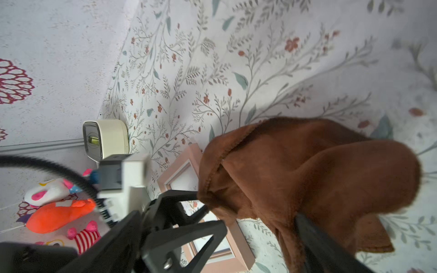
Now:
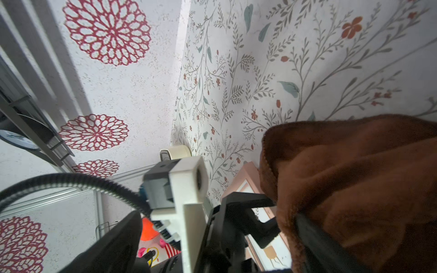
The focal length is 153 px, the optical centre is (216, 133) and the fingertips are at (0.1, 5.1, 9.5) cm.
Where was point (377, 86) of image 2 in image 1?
[299, 93]
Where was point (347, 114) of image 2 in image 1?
[278, 110]
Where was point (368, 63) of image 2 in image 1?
[296, 74]
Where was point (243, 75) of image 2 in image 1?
[202, 58]
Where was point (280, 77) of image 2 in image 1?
[235, 68]
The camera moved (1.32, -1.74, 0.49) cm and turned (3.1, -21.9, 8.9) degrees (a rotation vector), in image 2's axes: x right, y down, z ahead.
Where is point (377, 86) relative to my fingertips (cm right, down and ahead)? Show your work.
Same point in image 1: (299, 93)
Lens distortion: small
Without the rotation = (299, 93) rotated by (-3.1, 21.9, -8.9) degrees = (387, 67)
Shift in y = 67 − 86 = -19 px
Pixels from centre = 67 − 133 = -66 px
Depth = (focal length × move down − pixels from centre × move ahead) ÷ shift = (153 × (-1.74) − (-66) × 0.49) ÷ (-19) = (-266.22 − (-32.34)) ÷ (-19) = -233.88 ÷ (-19) = 12.3 cm
Right of the camera ≈ 13.0 cm
Down from the camera ≈ -3.5 cm
Offset = (right, down, depth) − fingertips = (13.0, -3.5, 12.3) − (0.1, 5.1, 9.5) = (12.9, -8.6, 2.8) cm
Between the fingers? no
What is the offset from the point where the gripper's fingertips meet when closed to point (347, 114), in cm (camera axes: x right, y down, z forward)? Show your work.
Same point in image 1: (278, 110)
Lens distortion: small
Without the rotation = (278, 110) rotated by (-3.1, 21.9, -8.9) degrees = (356, 96)
Shift in y = 96 − 114 = -18 px
Pixels from centre = 96 − 133 = -37 px
Depth = (focal length × move down − pixels from centre × move ahead) ÷ shift = (153 × (-1.74) − (-37) × 0.49) ÷ (-18) = (-266.22 − (-18.13)) ÷ (-18) = -248.09 ÷ (-18) = 13.8 cm
Right of the camera = (x − centre x) × depth ÷ focal length = (347 − 216) × 13.8 ÷ 153 = 11.8 cm
Down from the camera = (y − centre y) × depth ÷ focal length = (114 − 133) × 13.8 ÷ 153 = -1.7 cm
Offset = (right, down, depth) − fingertips = (11.8, -1.7, 13.8) − (0.1, 5.1, 9.5) = (11.7, -6.8, 4.3) cm
Between the fingers? no
